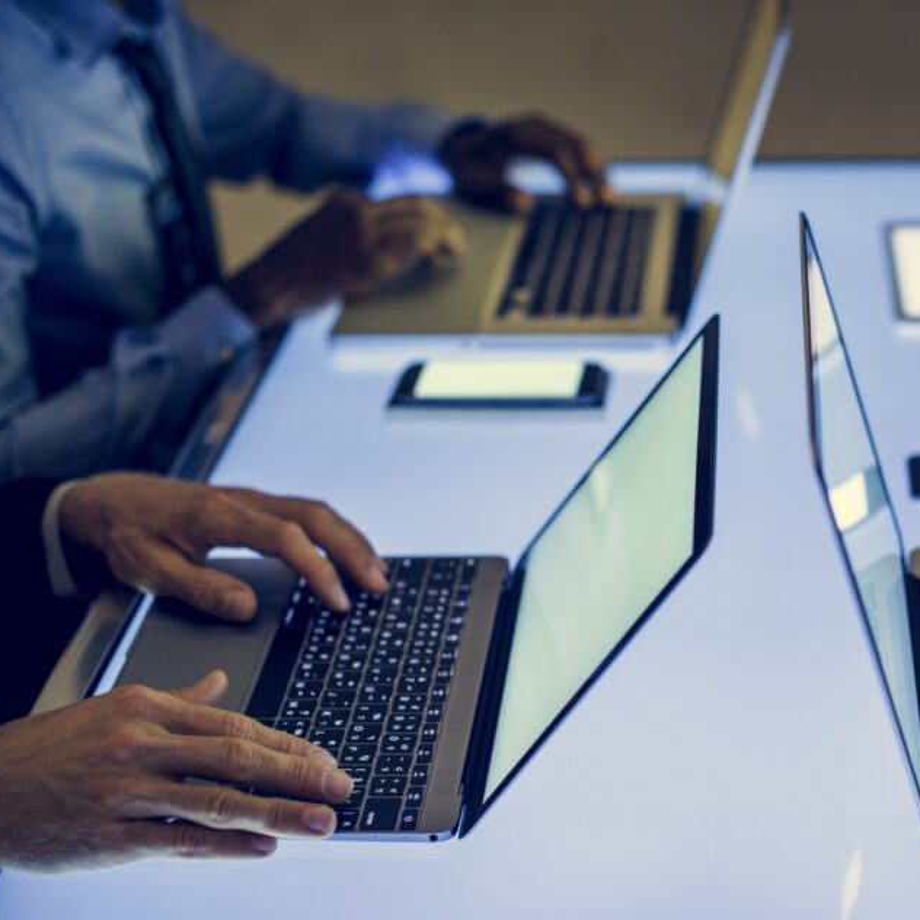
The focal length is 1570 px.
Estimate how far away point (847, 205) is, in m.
1.102
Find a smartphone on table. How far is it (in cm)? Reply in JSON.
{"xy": [501, 383], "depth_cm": 93.9}
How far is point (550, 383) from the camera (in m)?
0.937
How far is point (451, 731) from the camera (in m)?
0.721
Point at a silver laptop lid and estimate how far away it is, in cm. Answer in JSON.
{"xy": [861, 505], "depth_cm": 72.1}
